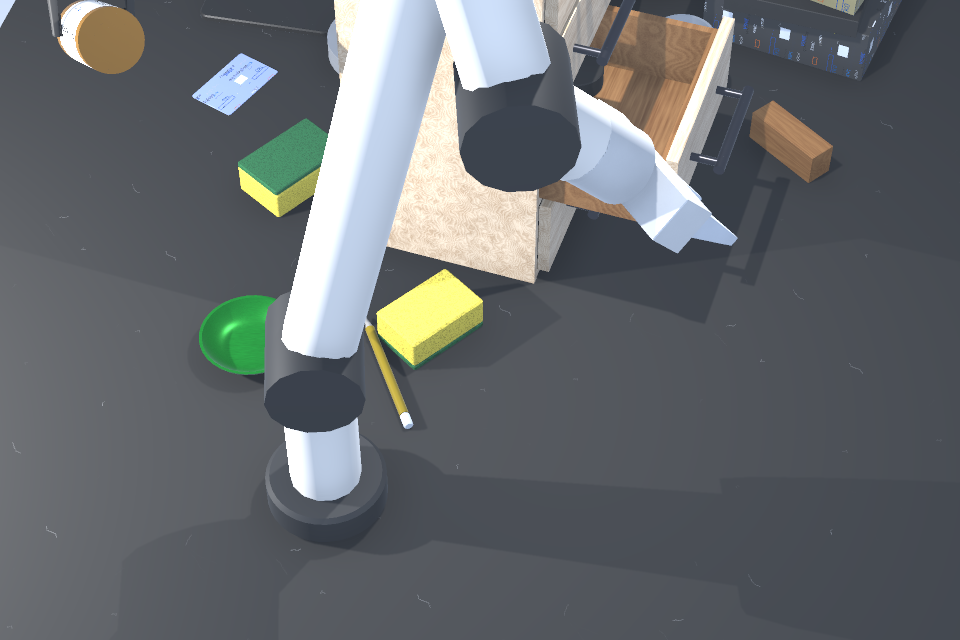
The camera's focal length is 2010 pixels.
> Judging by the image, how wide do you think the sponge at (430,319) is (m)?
Approx. 0.07 m
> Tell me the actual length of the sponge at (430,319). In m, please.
Approx. 0.10 m
